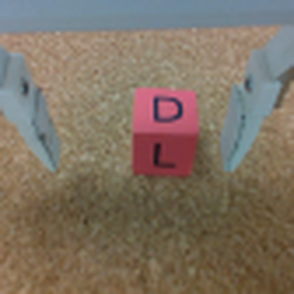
Query: The pink block — real length in cm? Round it.
Result: 5 cm
Query: How wide is the pink block, so I know how far to open the claw in cm? Round it.
Result: 3 cm
Query: Quick one: depth of the pink block in cm? Round it.
Result: 19 cm
